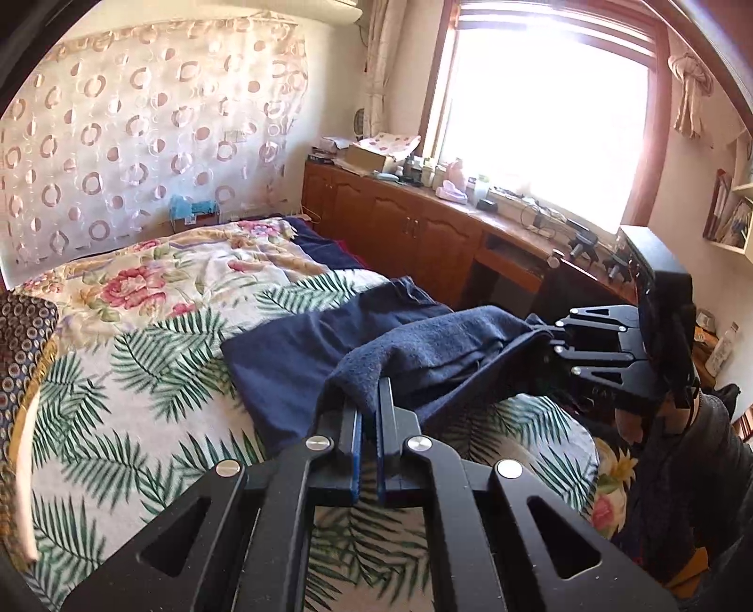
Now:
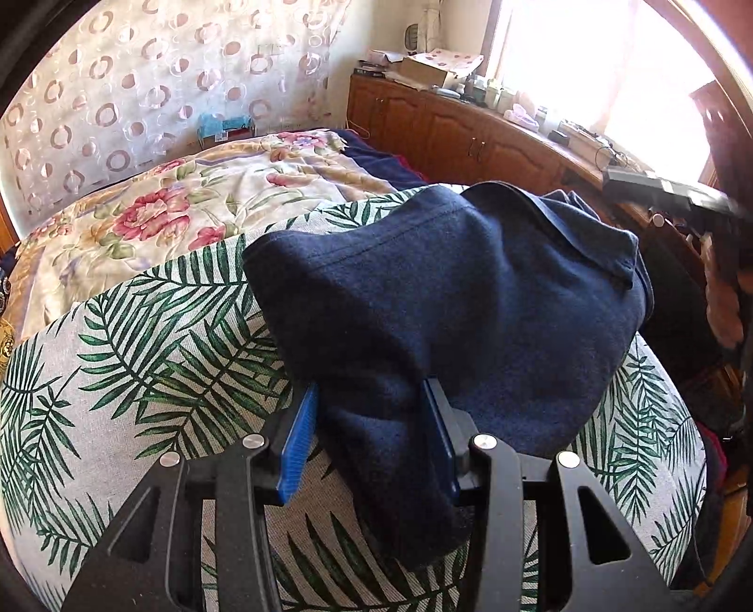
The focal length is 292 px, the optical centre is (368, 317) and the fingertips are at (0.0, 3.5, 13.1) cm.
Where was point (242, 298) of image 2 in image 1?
[209, 340]
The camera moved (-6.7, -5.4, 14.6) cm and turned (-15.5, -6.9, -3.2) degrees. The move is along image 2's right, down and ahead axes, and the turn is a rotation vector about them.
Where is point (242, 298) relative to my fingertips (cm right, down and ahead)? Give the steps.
Match in image 1: (209, 340)
Lens distortion: too large to triangulate
Depth ≈ 16.0 cm
Right of the camera ≈ -7.4 cm
Down from the camera ≈ -1.2 cm
Offset = (right, down, depth) − fingertips = (-7.4, -1.2, 16.0) − (0.0, 3.5, 13.1) = (-7.4, -4.7, 2.9) cm
Between the fingers? no
